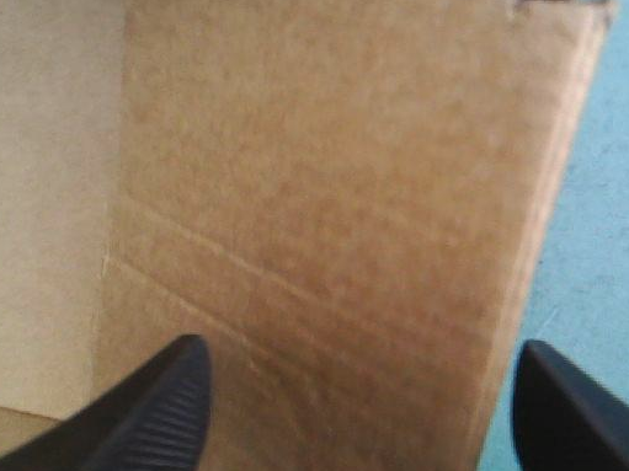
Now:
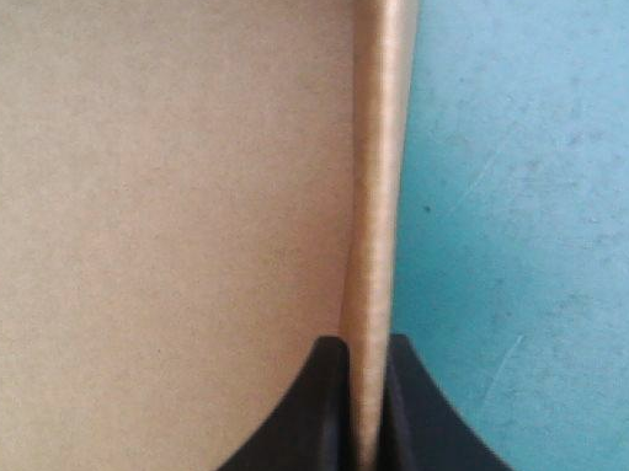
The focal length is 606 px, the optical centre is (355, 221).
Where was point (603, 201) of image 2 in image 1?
[628, 200]
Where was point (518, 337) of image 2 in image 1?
[554, 309]
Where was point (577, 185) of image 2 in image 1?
[607, 186]
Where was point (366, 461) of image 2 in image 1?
moved
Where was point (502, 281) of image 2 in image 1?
[543, 262]
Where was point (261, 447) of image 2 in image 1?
on the gripper
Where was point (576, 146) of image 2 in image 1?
[607, 155]
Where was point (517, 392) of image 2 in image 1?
hidden
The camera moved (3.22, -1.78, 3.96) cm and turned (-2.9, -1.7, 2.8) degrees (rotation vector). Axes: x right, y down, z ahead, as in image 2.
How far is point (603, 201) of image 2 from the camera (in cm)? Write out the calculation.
Same point in image 1: (628, 200)
Lens distortion: small
Without the rotation = (628, 200) rotated by (2.9, 1.7, -2.8) degrees = (649, 155)
Disparity in x = 649 - 603 = 46 px
Pixels from centre = 649 - 355 = 294 px
Depth = (focal length * move right - pixels from centre * move ahead) / disparity = (606 * 3.22 - 294 * 3.96) / 46 = (1951.32 - 1164.24) / 46 = 787.08 / 46 = 17.1 cm
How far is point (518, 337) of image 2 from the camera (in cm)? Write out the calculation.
Same point in image 1: (554, 309)
Lens distortion: small
Without the rotation = (554, 309) rotated by (2.9, 1.7, -2.8) degrees = (576, 268)
Disparity in y = 268 - 337 = -69 px
Pixels from centre = 268 - 221 = 47 px
Depth = (focal length * move down - pixels from centre * move ahead) / disparity = (606 * (-1.78) - 47 * 3.96) / (-69) = (-1078.68 - 186.12) / (-69) = -1264.8 / (-69) = 18.3 cm
